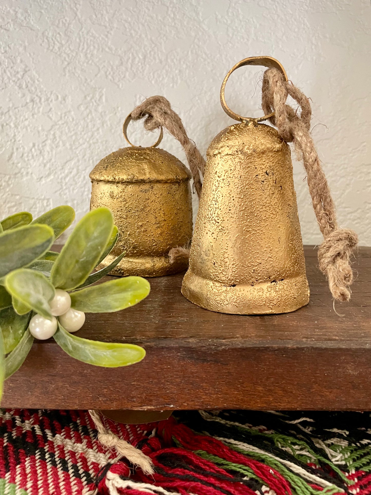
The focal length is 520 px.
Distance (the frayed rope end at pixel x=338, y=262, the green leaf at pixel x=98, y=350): 13 cm
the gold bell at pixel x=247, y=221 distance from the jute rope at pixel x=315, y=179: 5 cm
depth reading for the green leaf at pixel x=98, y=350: 24 cm
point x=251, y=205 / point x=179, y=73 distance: 20 cm
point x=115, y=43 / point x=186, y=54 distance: 6 cm
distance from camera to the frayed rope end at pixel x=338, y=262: 27 cm
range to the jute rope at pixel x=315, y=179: 29 cm
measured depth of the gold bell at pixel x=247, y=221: 30 cm
